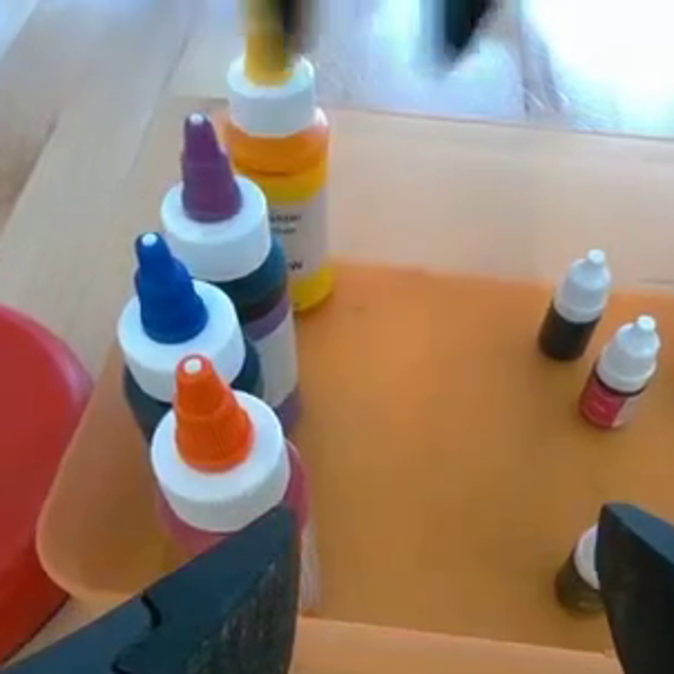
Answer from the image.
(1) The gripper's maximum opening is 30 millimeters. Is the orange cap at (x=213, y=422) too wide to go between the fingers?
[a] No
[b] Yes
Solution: [a] No
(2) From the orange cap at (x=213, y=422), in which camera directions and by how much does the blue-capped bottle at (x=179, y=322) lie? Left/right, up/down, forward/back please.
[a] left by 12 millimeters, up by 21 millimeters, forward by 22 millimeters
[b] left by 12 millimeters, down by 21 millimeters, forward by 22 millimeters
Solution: [a] left by 12 millimeters, up by 21 millimeters, forward by 22 millimeters
